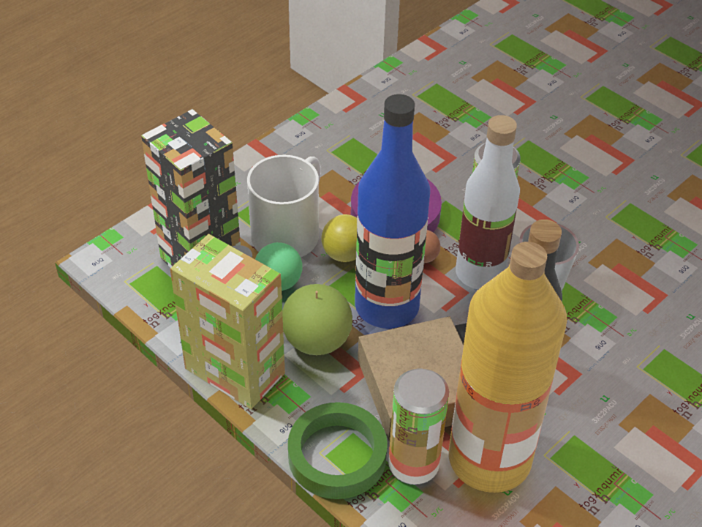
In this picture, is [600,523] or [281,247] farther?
[281,247]

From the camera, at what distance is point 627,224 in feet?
4.696

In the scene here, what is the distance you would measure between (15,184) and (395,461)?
1.869 meters

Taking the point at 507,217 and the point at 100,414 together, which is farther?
the point at 100,414

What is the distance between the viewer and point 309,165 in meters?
1.354

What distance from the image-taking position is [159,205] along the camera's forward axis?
129.6 cm

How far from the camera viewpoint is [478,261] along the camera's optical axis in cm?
132.0

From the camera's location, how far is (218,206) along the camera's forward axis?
1277 millimetres

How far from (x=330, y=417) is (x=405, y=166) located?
0.277 metres

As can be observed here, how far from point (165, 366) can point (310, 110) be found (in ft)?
1.516

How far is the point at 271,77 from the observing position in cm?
306.2

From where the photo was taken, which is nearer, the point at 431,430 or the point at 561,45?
the point at 431,430

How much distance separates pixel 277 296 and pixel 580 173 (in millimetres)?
524

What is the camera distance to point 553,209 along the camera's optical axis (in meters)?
1.447

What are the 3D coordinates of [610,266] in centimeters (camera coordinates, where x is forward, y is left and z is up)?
(138.2, -31.4, -0.4)

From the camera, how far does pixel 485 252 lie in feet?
4.285

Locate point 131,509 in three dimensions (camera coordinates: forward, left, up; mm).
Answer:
(2174, 419, -469)
